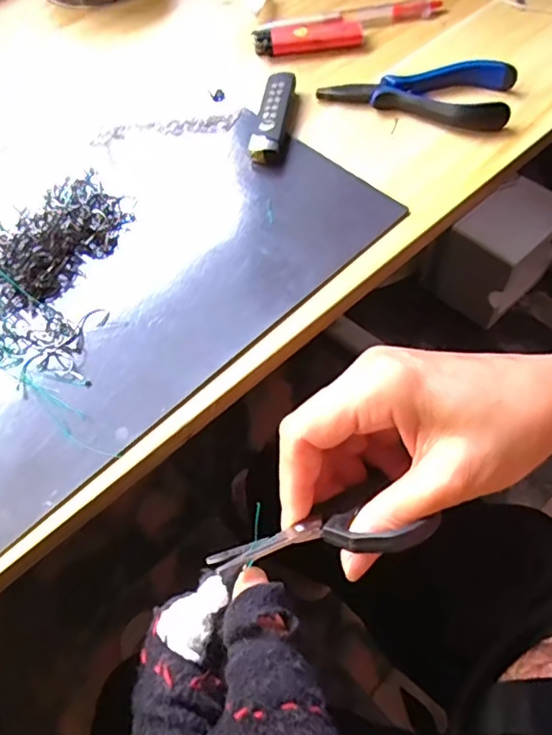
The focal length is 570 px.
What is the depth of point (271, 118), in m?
0.363
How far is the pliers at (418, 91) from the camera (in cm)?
37.4
